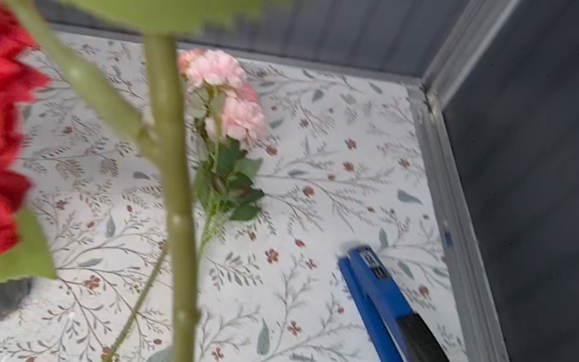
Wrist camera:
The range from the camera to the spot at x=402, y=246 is 57.2 cm.
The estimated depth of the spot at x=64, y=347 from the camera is 39.7 cm.
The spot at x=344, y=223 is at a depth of 56.9 cm.
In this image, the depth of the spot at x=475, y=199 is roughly 67.4 cm.
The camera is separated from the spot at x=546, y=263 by 53.9 cm.
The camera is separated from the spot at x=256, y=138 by 55.1 cm.
